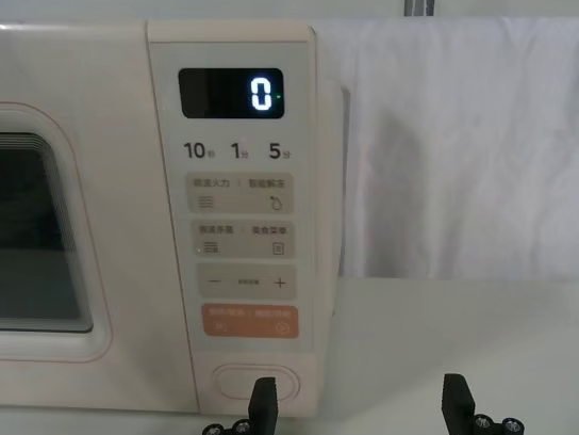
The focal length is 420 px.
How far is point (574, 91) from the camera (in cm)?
50.9
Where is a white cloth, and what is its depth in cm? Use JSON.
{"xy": [514, 147], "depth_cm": 54.1}
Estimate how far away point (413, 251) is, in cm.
59.9
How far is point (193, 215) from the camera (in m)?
0.233
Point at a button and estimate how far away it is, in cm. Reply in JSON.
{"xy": [220, 280], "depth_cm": 24.7}
